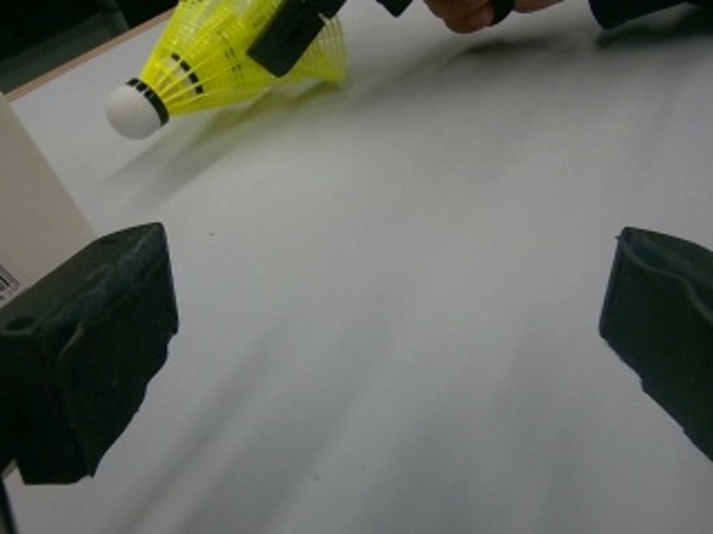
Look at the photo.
**Question:** Locate a shuttlecock and estimate the distance from the camera (cm). Not visible? Then just say "None".
**Answer:** (217, 56), 26 cm

